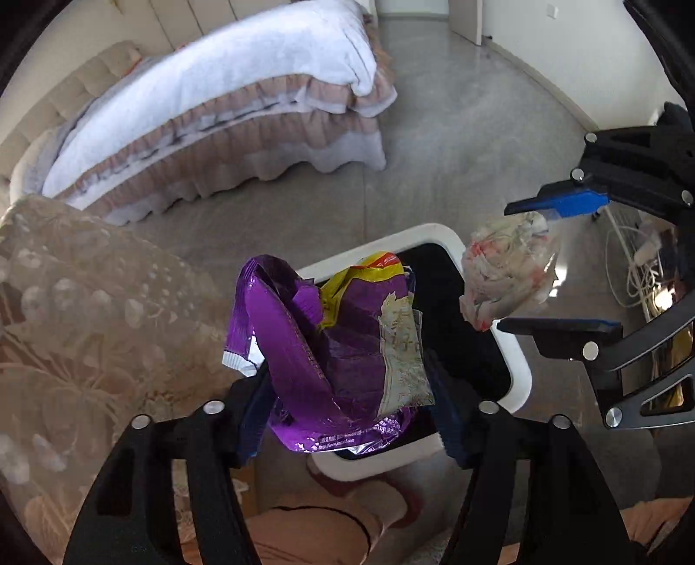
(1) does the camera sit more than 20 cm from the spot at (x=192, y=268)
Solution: Yes
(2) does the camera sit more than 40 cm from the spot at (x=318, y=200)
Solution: Yes
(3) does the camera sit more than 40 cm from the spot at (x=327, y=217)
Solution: Yes
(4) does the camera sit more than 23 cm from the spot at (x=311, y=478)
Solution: Yes
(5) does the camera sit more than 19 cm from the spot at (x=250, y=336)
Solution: No
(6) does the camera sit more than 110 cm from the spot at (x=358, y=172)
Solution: No
